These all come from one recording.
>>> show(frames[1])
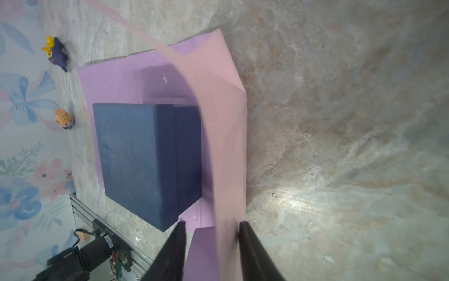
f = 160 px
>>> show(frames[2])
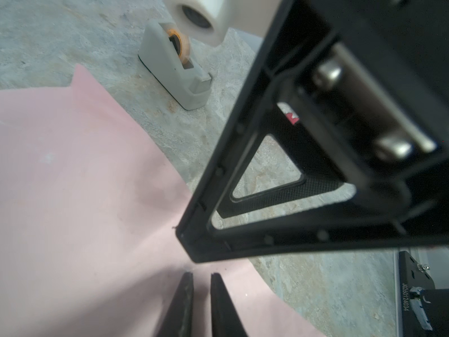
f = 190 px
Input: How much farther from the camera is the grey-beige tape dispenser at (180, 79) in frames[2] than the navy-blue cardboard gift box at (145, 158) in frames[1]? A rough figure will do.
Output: 3 inches
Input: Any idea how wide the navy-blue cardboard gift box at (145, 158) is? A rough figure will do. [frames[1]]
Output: 6 inches
